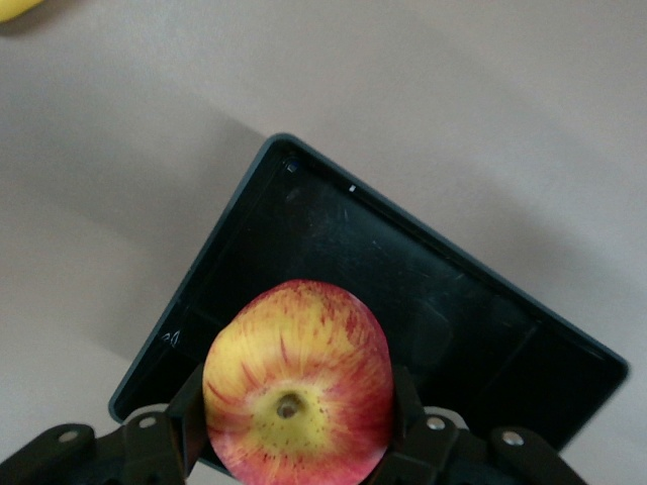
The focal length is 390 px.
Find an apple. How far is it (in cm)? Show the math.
Pixel: (298, 379)
Endpoints: (202, 381), (392, 381)
Span in the image = 392 - 202 = 190 px
Physical span ≈ 6.4 cm
Distance from the camera = focal length × physical span / span in the image = 390 × 6.4 / 190 = 13.1 cm
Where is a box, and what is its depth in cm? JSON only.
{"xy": [435, 292], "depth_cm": 36.4}
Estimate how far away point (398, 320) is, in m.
0.370
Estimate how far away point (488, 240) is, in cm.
36.4
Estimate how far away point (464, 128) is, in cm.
34.0
